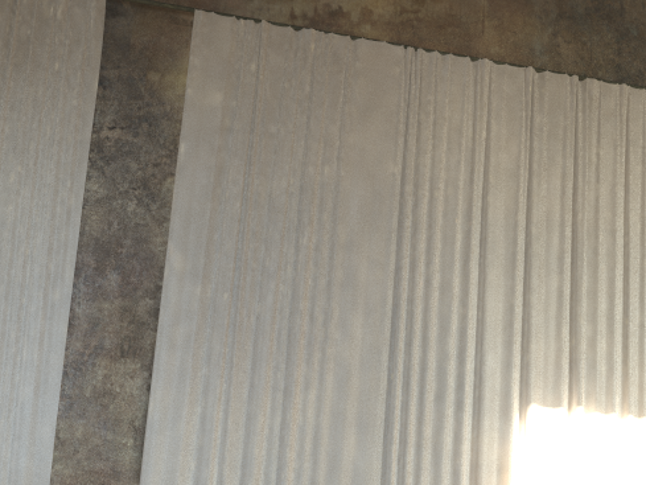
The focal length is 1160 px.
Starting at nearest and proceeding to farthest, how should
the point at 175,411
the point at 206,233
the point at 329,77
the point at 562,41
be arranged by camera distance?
the point at 175,411, the point at 206,233, the point at 329,77, the point at 562,41

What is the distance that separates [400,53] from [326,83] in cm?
101

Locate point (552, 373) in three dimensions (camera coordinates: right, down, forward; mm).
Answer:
(2633, 1475, 13150)

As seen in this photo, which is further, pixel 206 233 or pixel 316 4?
pixel 316 4

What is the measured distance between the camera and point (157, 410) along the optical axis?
12.3m

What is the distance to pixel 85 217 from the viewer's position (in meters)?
13.1

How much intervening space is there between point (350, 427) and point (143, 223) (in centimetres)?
321

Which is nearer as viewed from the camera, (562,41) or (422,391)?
(422,391)

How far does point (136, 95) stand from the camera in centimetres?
1378

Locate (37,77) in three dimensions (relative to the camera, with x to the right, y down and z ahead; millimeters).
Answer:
(-3100, -1746, 13483)

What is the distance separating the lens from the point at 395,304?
520 inches

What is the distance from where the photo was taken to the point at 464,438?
1264cm

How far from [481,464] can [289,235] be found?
10.9 feet

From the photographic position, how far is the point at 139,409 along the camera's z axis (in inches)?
488

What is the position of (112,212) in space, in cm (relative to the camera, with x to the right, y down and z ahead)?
(-229, -30, 1320)

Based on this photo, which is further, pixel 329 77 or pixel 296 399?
pixel 329 77

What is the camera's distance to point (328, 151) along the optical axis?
13735 mm

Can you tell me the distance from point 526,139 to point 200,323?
4573 millimetres

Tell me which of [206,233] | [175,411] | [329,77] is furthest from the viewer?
[329,77]

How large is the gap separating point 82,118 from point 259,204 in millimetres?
2126

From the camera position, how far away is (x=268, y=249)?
13.1m

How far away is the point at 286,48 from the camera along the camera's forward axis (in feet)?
46.4

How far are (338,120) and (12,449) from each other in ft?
17.2
